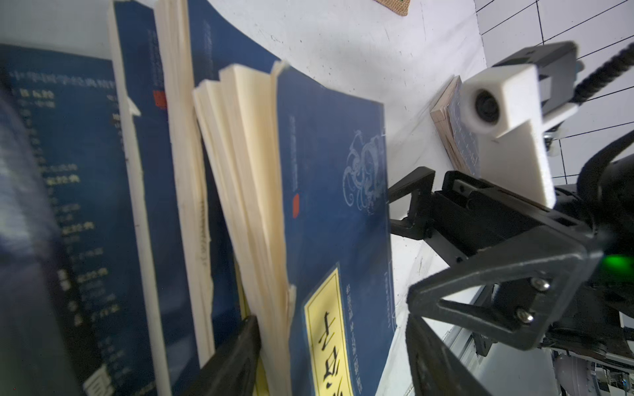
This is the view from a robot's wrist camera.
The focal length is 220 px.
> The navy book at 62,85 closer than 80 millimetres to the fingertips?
Nope.
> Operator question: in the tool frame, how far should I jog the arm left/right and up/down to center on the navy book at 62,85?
Left: 92 millimetres and up: 86 millimetres.
